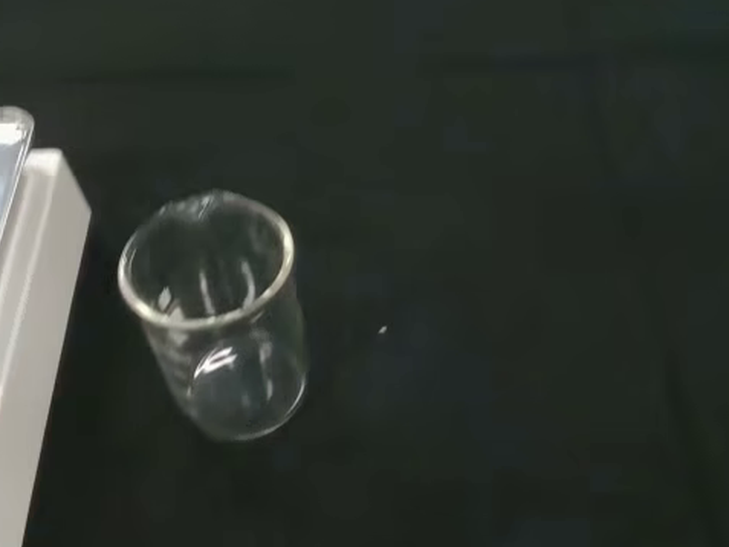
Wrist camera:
Let me check the distance from the spot at (407, 162) to the spot at (103, 236). In metres, please.
0.171
What's the depth of the spot at (407, 162) in this frame, in metres?
0.527
Compute the depth of the spot at (103, 236) in camera coordinates. In metres, please.
0.506
How far is the spot at (297, 97) from me, looking through this camera, in metres?
0.566
Camera distance of the spot at (595, 202), in metres?
0.501
Tell me how far into the scene the spot at (336, 456) sits, measured from the camera. In metres, please.
0.418
